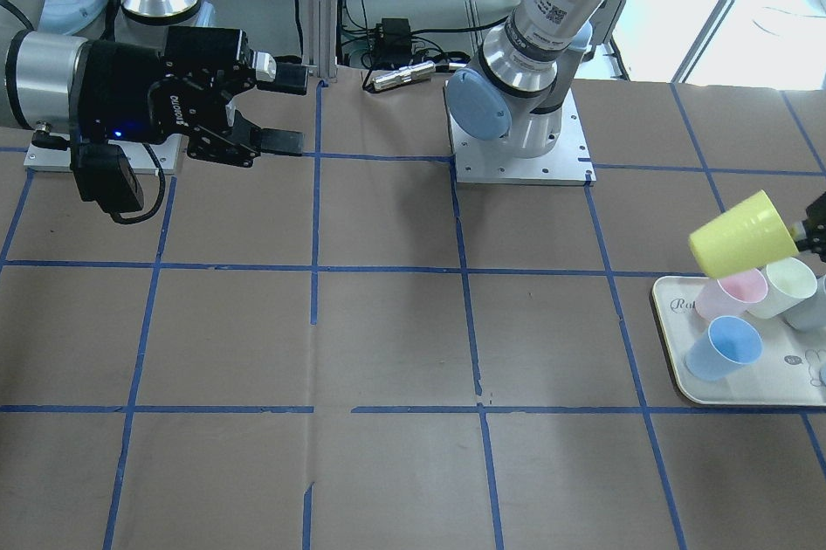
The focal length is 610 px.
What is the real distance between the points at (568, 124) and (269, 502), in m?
0.865
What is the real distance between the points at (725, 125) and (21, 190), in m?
1.298
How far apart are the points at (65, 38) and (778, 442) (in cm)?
98.7
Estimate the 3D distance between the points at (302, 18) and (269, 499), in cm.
84.1
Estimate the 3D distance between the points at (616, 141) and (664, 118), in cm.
12.7
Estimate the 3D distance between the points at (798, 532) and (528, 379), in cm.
39.1
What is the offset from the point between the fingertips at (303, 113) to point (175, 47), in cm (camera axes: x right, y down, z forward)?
-8.3, -2.2, -7.6
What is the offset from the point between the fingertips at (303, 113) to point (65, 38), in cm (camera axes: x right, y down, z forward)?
-17.7, -4.3, -4.4
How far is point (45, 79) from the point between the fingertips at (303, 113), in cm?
19.5
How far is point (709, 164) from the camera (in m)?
1.124
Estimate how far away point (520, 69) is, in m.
0.839
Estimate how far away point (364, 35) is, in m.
2.225
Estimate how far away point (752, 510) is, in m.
0.811
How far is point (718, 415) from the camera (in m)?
0.871
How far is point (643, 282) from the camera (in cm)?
98.5
